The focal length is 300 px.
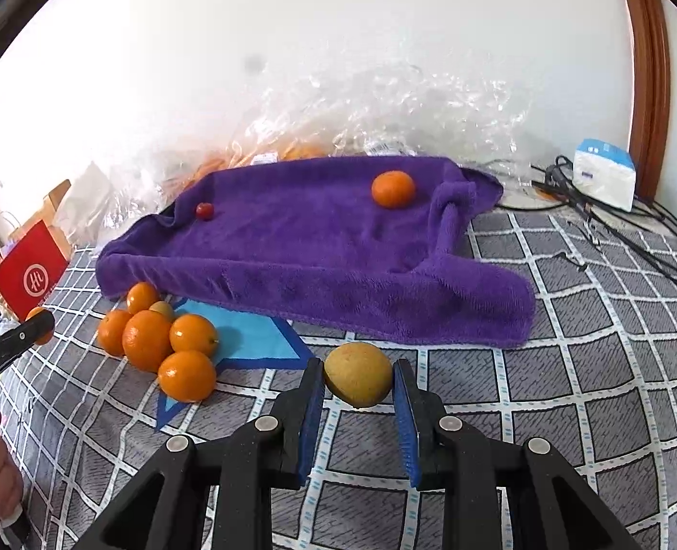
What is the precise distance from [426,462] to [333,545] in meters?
0.07

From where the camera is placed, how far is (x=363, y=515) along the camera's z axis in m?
0.09

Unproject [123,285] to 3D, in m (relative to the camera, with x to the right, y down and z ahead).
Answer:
(-0.217, 0.007, 0.240)

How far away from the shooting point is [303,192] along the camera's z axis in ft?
1.10

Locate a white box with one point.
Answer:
(604,174)

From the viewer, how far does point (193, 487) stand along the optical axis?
0.181 feet

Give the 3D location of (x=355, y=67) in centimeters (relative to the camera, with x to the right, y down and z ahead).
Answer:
(2.0, -32.2, 37.7)

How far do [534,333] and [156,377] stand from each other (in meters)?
0.24

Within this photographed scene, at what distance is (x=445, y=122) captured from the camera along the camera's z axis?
34.0 cm

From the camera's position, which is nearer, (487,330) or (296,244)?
(487,330)

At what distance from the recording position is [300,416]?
0.265ft

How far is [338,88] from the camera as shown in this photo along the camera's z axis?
1.261 feet

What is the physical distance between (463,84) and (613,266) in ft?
0.91

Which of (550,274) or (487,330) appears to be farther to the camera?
(550,274)

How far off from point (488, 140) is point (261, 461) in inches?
16.15

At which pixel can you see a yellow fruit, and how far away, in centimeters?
(358, 375), 10.4 centimeters

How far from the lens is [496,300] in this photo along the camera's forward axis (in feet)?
0.45

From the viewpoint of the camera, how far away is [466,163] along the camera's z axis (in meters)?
0.33
